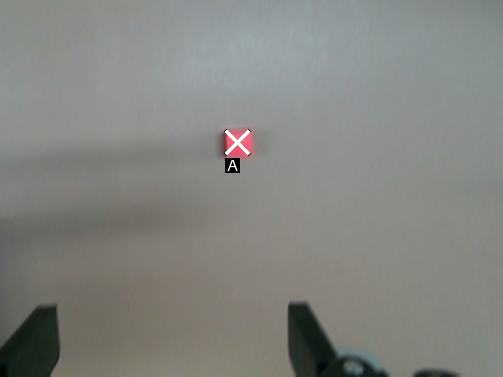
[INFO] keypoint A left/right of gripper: right
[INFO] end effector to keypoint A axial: 39 centimetres
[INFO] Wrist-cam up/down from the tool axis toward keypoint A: up
